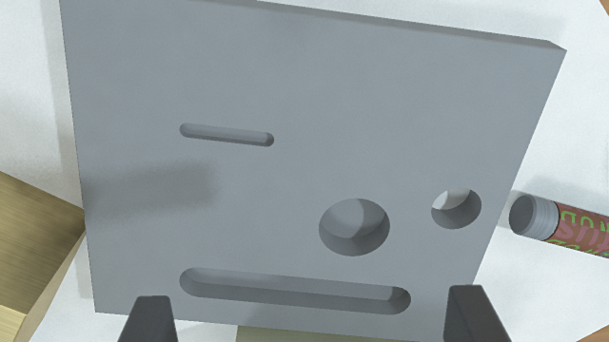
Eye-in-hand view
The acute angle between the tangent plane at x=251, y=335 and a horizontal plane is 90°.
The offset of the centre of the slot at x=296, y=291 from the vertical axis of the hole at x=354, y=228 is 45 millimeters.
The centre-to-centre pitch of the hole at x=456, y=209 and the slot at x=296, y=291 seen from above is 83 millimeters.
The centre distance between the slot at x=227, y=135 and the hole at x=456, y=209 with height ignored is 101 millimeters.
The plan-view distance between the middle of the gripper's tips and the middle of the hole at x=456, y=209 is 70 millimeters.
